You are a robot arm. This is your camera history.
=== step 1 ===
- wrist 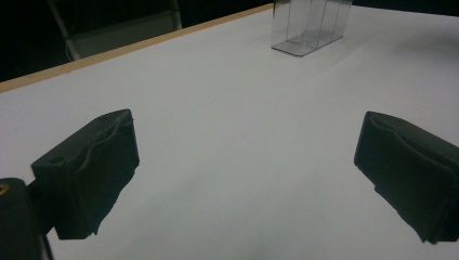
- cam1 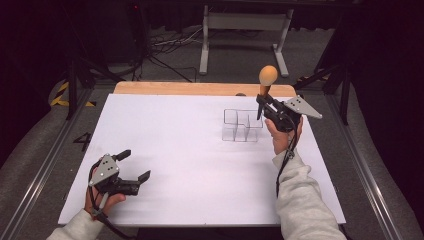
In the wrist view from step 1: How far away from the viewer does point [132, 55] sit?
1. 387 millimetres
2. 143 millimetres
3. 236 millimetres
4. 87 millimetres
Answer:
1. 387 millimetres
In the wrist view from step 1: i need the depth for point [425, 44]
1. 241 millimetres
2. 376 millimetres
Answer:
2. 376 millimetres
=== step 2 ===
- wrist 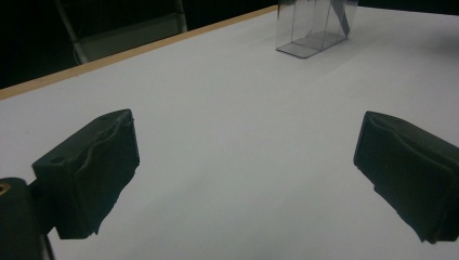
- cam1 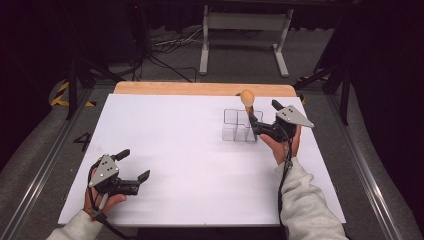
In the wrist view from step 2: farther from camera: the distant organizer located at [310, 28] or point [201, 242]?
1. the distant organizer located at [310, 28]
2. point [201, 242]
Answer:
1. the distant organizer located at [310, 28]
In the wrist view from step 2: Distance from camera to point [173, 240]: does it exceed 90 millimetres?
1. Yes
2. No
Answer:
1. Yes
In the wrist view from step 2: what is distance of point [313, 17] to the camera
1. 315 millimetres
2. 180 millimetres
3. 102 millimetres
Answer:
1. 315 millimetres
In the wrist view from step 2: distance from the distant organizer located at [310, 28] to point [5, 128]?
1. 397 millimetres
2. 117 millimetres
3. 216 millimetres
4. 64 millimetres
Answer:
1. 397 millimetres
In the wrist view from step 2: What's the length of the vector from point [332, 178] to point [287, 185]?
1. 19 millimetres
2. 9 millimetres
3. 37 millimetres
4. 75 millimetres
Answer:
3. 37 millimetres
